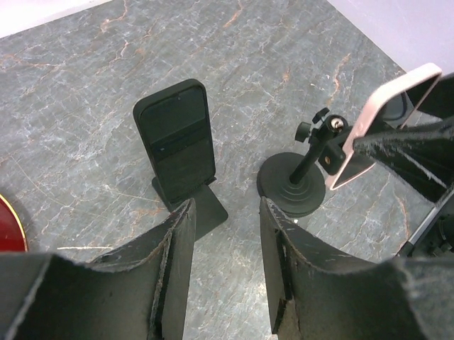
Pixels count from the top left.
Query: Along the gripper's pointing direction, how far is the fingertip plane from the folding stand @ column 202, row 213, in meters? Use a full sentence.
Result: In the pointing direction, the distance still to close between the jaws and the folding stand @ column 202, row 213 is 0.134 meters.
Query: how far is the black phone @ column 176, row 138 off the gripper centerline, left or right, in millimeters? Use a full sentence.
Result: To be in line with the black phone @ column 176, row 138, the fingertips should slide 55 millimeters to the left.
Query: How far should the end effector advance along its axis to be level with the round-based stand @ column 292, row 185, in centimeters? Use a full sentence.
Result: For the fingertips to be even with the round-based stand @ column 292, row 185, the arm must advance 18.4 centimeters.
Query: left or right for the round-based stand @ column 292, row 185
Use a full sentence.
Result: To reach the round-based stand @ column 292, row 185, the hand has to go right.
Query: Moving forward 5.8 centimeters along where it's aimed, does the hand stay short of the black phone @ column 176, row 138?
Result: Yes.
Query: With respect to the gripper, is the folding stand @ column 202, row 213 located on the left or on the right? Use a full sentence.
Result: Relative to the end effector, the folding stand @ column 202, row 213 falls on the left.
